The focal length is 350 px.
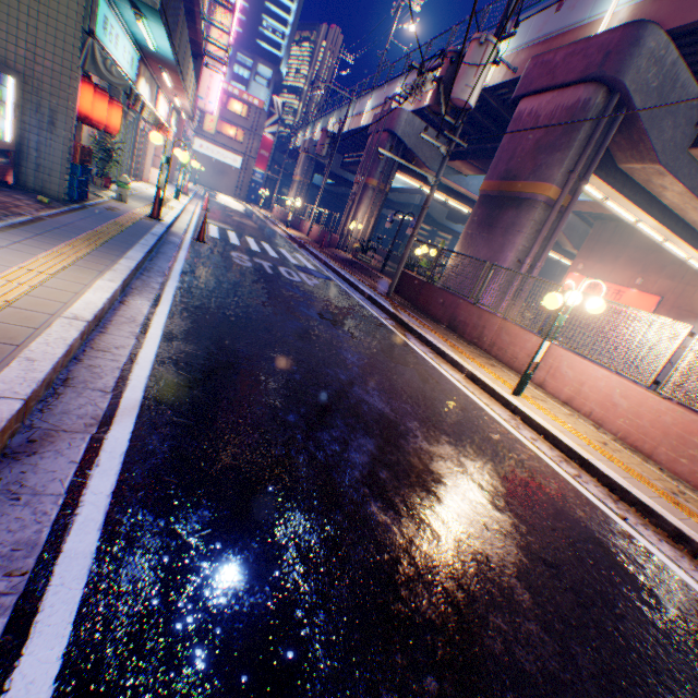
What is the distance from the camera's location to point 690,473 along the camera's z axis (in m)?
5.42

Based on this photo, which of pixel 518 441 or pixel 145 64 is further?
pixel 145 64

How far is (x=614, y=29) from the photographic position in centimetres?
966

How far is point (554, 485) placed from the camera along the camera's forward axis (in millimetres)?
4285

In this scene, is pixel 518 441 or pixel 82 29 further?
pixel 82 29

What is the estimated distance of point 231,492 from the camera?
240cm

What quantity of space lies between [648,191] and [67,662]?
18.6 m

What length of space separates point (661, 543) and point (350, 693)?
4.24 metres

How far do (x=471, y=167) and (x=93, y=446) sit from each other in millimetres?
24656

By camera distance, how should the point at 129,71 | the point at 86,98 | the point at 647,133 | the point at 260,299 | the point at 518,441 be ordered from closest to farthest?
the point at 518,441 → the point at 260,299 → the point at 86,98 → the point at 129,71 → the point at 647,133

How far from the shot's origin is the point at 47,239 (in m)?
5.06

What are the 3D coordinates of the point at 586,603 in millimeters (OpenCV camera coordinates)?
(1815, 1948, 2670)

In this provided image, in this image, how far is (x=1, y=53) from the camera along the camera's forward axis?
6.51 meters

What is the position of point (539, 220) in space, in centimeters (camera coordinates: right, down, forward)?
(614, -413, 1126)

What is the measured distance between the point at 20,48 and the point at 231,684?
34.1 ft

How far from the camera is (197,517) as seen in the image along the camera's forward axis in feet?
7.00

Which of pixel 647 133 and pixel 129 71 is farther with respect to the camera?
pixel 647 133

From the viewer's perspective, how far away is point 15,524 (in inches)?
67.9

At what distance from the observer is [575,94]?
10438 millimetres

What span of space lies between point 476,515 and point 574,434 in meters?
3.65

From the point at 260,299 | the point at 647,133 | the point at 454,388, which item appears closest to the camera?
the point at 454,388

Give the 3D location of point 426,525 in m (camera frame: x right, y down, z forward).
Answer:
(0.63, 1.42, 2.82)

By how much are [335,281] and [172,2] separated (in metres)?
8.13
